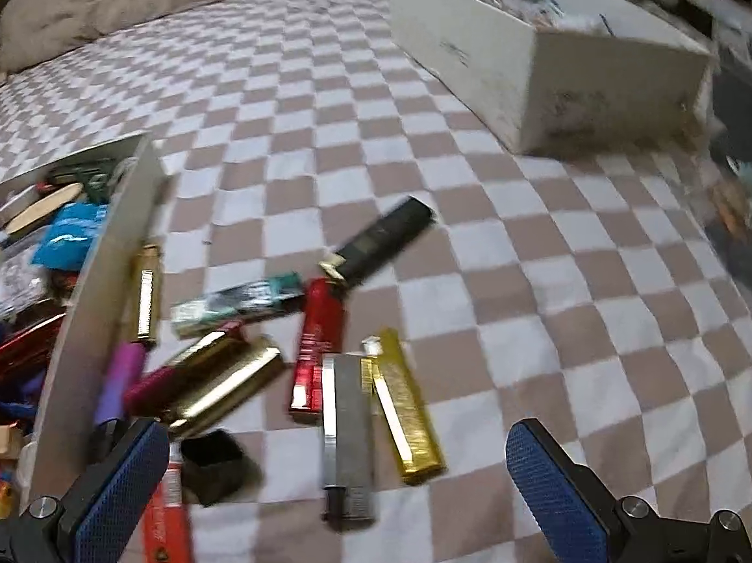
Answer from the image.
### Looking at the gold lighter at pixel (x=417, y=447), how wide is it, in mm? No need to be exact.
19

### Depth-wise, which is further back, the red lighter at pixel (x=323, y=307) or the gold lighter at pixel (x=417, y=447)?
red lighter

